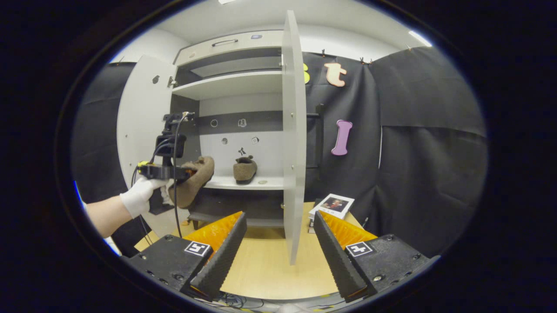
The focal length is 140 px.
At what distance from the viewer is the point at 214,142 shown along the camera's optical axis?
28.73 inches

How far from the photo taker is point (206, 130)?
2.330ft

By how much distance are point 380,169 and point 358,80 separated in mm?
859

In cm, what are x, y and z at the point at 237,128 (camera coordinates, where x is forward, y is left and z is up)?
(71.7, 22.2, 19.1)

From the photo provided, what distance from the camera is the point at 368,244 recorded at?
0.203 ft

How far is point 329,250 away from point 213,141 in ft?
2.599

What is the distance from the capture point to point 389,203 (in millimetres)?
779

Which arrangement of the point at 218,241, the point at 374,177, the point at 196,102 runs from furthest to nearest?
the point at 374,177
the point at 196,102
the point at 218,241

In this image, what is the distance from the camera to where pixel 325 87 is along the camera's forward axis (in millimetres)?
901

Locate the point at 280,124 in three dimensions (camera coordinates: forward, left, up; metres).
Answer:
(0.713, -0.011, 0.211)

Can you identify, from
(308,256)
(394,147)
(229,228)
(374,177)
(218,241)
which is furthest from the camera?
(374,177)

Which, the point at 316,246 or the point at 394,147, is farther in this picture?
the point at 394,147

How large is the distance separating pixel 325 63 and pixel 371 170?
1.080 m

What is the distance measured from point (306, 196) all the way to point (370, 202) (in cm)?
61.9

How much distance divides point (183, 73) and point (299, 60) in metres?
0.605

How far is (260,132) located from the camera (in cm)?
72.5

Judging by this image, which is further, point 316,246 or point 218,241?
point 316,246

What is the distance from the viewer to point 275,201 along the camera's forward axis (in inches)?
27.86

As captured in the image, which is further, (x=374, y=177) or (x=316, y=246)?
(x=374, y=177)

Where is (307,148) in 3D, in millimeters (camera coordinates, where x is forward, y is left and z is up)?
(1005, -212, 95)

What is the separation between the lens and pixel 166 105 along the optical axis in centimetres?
37.4

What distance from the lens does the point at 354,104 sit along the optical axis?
2.934 feet

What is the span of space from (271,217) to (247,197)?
0.780ft
